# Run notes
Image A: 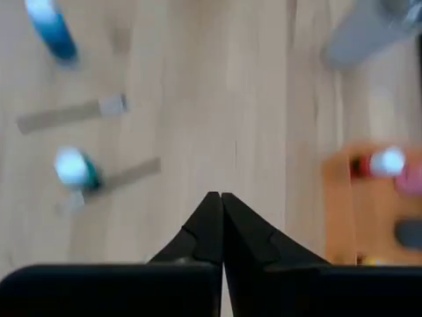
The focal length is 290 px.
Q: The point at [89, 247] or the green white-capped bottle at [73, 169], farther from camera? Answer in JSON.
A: {"answer": "point at [89, 247]"}
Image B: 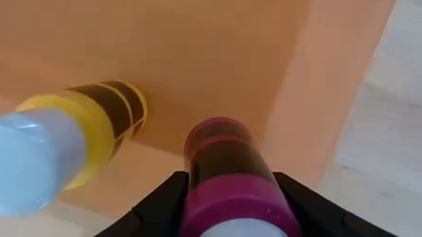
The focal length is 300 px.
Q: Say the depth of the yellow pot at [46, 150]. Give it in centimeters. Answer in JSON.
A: {"answer_cm": 7.7}
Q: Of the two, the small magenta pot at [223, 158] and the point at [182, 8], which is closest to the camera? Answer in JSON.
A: {"answer": "small magenta pot at [223, 158]"}
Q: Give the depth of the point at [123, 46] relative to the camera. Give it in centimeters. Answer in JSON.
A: {"answer_cm": 16.9}
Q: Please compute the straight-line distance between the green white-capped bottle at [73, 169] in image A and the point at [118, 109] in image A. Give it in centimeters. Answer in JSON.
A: {"answer_cm": 14.0}
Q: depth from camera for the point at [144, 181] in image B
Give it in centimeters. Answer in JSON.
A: {"answer_cm": 18.3}
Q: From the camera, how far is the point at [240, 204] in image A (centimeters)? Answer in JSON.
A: {"answer_cm": 9.3}
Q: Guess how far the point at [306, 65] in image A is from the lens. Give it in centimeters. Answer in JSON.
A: {"answer_cm": 45.4}
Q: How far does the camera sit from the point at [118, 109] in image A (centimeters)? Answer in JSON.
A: {"answer_cm": 38.1}
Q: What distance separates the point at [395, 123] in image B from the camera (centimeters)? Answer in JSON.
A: {"answer_cm": 17.5}
